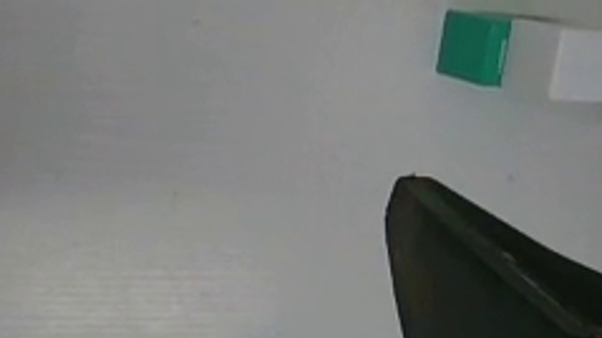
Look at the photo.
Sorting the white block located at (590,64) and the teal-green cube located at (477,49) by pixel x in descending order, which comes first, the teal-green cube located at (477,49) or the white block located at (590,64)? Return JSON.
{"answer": "the white block"}
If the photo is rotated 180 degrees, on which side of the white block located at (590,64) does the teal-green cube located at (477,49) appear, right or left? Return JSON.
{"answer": "right"}
